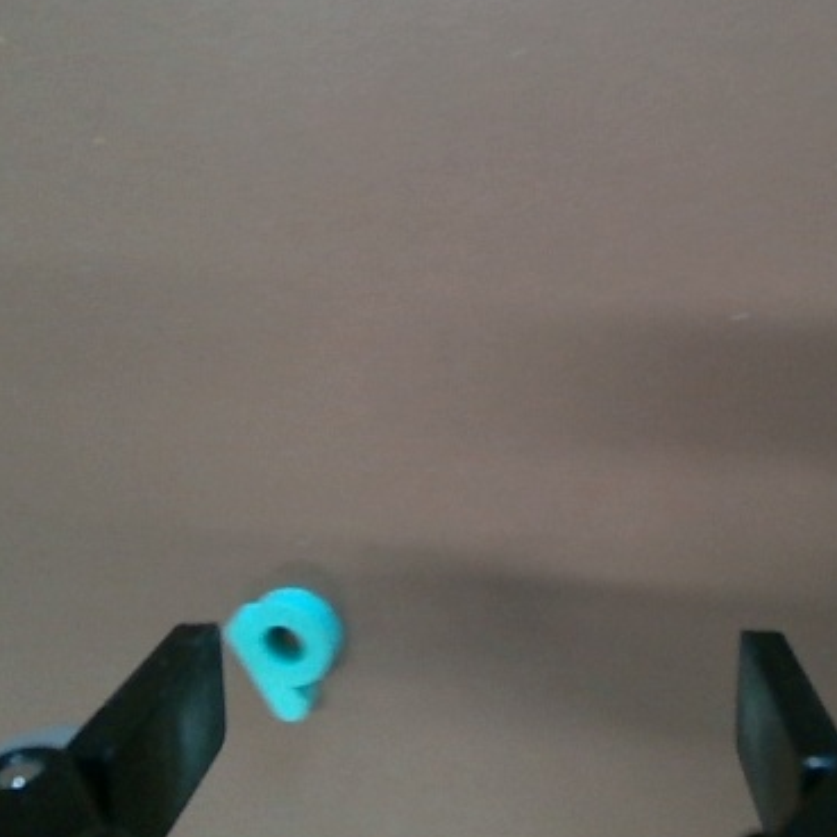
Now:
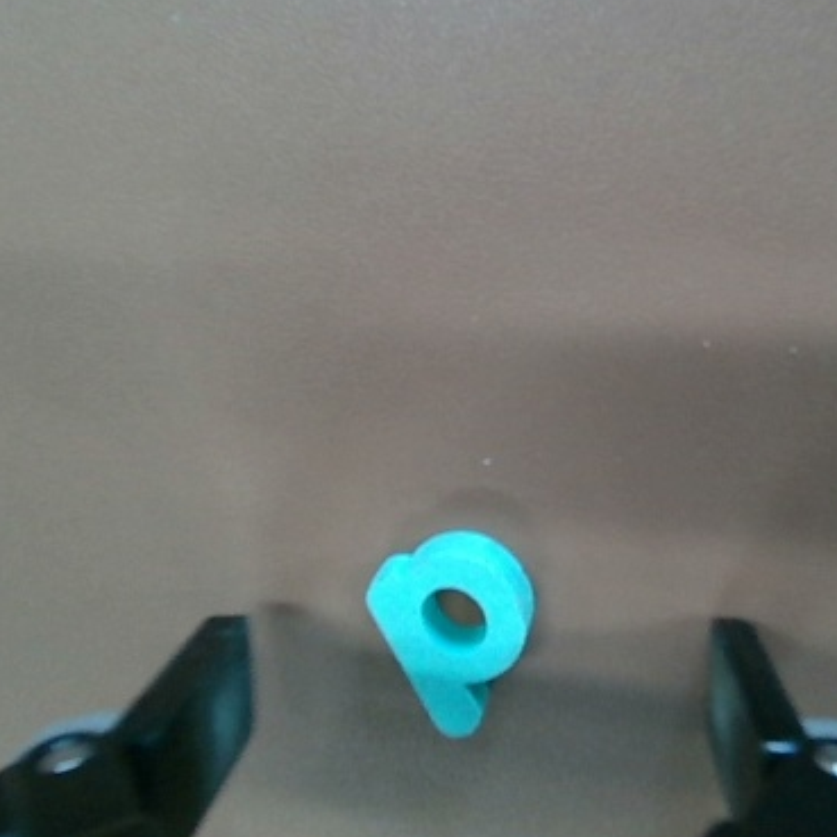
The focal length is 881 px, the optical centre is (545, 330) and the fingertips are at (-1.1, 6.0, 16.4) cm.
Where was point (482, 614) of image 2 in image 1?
[303, 643]
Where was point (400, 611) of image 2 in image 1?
[247, 640]
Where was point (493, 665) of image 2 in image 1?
[311, 675]
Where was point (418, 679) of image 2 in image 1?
[260, 683]
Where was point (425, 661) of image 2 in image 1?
[264, 672]
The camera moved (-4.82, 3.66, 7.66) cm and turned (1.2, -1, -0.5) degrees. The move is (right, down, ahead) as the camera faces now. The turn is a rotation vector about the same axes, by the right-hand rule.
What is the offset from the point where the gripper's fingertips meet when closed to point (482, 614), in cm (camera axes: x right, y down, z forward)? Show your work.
Same point in image 1: (303, 643)
Lens distortion: small
Corrected for the turn = (303, 643) rotated by (-1.2, 1, 0.5) degrees = (315, 660)
Parallax in x = 315 − 482 = -167 px
Pixels from centre = 315 − 545 = -230 px
Depth = (focal length × move right − pixels from centre × move ahead) / parallax = (881 × (-4.82) − (-230) × 7.66) / (-167) = (-4246.42 − (-1761.8)) / (-167) = -2484.62 / (-167) = 14.9 cm
Right of the camera = (x − centre x) × depth / focal length = (482 − 545) × 14.9 / 881 = -1.1 cm
Down from the camera = (y − centre y) × depth / focal length = (614 − 330) × 14.9 / 881 = 4.8 cm
Offset = (right, down, depth) − fingertips = (-1.1, 4.8, 14.9) − (-1.1, 6.0, 16.4) = (0.0, -1.2, -1.5) cm
Between the fingers? maybe
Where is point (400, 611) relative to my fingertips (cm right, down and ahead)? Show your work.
Same point in image 1: (247, 640)
Lens distortion: small
Corrected for the turn = (247, 640) rotated by (-1.2, 1, 0.5) degrees = (259, 656)
Parallax in x = 259 − 400 = -141 px
Pixels from centre = 259 − 545 = -286 px
Depth = (focal length × move right − pixels from centre × move ahead) / parallax = (881 × (-4.82) − (-286) × 7.66) / (-141) = (-4246.42 − (-2190.76)) / (-141) = -2055.66 / (-141) = 14.6 cm
Right of the camera = (x − centre x) × depth / focal length = (400 − 545) × 14.6 / 881 = -2.4 cm
Down from the camera = (y − centre y) × depth / focal length = (611 − 330) × 14.6 / 881 = 4.7 cm
Offset = (right, down, depth) − fingertips = (-2.4, 4.7, 14.6) − (-1.1, 6.0, 16.4) = (-1.3, -1.3, -1.8) cm
Between the fingers? maybe
